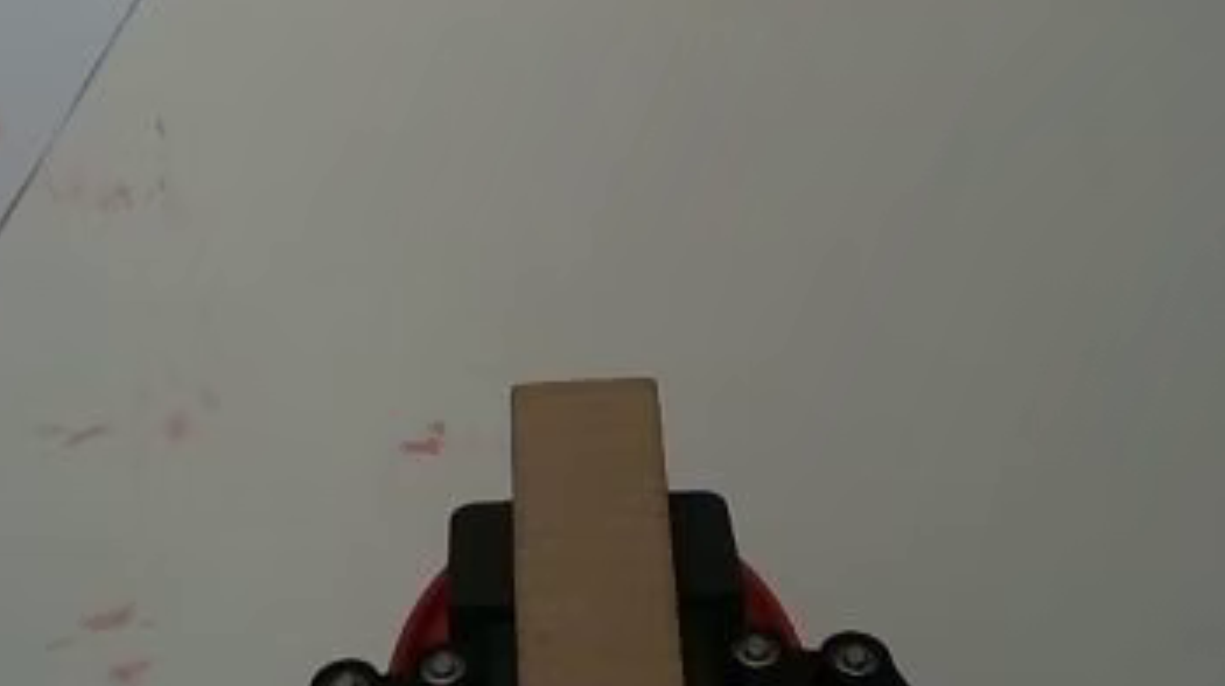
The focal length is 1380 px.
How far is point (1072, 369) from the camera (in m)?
0.25
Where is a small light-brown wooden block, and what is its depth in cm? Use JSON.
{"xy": [600, 621], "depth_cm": 14.3}
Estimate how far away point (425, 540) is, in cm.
23.6
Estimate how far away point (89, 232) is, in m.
0.27
